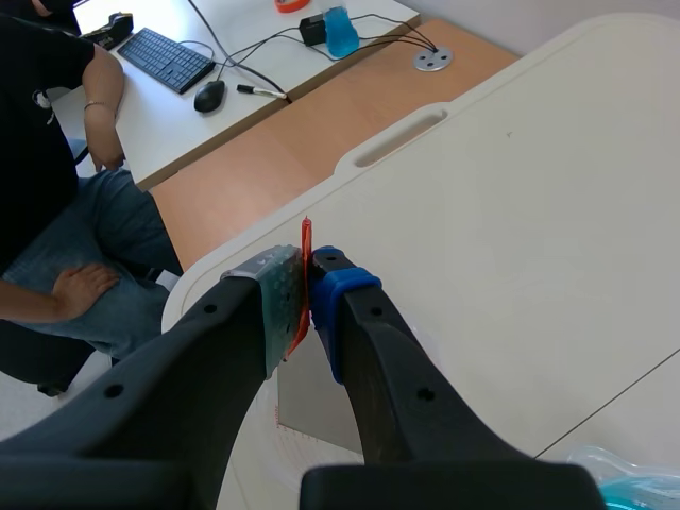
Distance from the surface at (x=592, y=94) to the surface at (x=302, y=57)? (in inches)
Approximately 27.4 in
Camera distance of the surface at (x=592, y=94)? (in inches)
Approximately 14.3 in
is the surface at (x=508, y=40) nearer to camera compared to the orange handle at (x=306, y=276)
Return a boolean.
False
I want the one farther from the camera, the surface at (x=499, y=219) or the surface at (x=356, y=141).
The surface at (x=356, y=141)
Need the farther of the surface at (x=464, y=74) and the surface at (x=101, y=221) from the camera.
The surface at (x=101, y=221)
